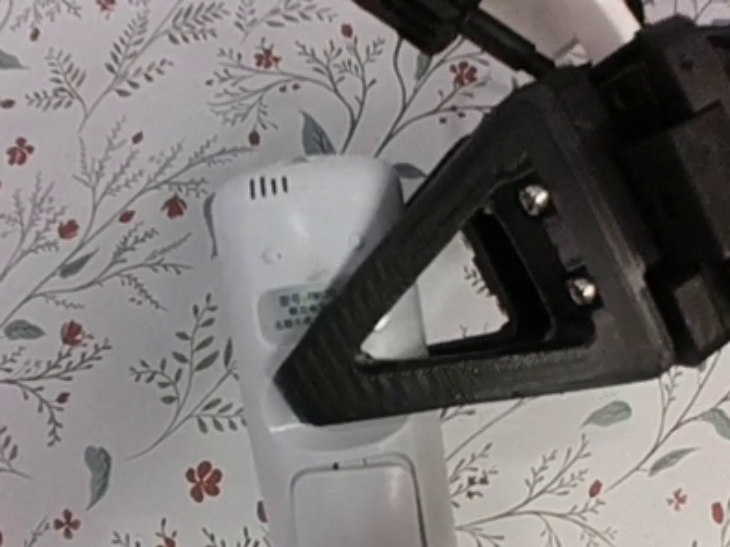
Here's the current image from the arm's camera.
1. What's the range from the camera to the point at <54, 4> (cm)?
33.8
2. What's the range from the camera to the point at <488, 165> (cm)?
12.2
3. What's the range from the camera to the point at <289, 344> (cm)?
13.4
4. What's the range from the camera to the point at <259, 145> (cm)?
30.9
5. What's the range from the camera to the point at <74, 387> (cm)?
26.5
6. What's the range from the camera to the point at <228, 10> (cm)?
33.7
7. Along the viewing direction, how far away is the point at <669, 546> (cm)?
25.3
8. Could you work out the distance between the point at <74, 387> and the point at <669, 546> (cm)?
28.8
